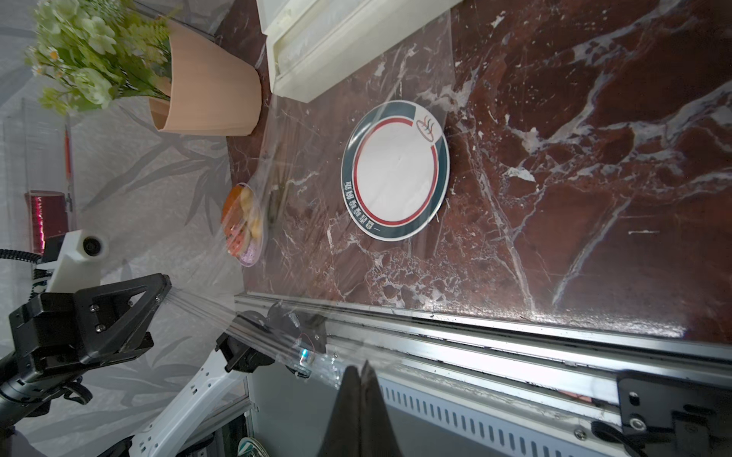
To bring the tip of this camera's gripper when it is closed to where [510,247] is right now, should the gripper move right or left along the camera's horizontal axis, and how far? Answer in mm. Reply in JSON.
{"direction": "right", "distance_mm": 171}

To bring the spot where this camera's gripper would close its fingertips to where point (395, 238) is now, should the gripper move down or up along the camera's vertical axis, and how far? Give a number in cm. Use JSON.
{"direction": "up", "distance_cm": 3.9}

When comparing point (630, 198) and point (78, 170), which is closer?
point (630, 198)

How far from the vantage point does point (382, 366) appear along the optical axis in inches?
16.50

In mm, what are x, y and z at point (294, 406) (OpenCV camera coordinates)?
(-147, 387, 607)

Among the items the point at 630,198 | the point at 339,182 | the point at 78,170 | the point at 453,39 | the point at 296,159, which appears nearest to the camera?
the point at 630,198

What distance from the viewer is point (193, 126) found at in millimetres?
526

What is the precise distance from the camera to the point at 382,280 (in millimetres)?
411

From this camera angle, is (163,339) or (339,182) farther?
(163,339)

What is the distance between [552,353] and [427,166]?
0.787 ft

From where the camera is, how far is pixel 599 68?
0.231m

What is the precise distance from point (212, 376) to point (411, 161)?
0.472 metres

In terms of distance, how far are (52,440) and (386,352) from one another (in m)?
0.696

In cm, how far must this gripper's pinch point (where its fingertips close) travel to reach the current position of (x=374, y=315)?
34.6

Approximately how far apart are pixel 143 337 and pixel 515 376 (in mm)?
426

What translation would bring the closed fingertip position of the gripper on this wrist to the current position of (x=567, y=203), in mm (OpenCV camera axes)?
(207, -75, 158)

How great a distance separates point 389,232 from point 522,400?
0.791 feet

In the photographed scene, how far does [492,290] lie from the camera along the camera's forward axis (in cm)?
30.5

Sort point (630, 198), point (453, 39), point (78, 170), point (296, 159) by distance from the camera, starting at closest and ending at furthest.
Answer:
1. point (630, 198)
2. point (453, 39)
3. point (296, 159)
4. point (78, 170)

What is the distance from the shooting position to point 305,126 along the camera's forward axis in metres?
0.508

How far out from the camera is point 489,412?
31.3 centimetres

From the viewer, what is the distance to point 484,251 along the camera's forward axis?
0.308m

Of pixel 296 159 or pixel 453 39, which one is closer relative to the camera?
pixel 453 39

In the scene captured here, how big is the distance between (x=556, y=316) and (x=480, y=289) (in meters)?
0.075

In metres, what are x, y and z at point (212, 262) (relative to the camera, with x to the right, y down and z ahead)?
(-0.426, 0.088, 0.755)

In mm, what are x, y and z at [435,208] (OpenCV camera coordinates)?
(98, -26, 325)

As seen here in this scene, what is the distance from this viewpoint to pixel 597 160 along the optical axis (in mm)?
236
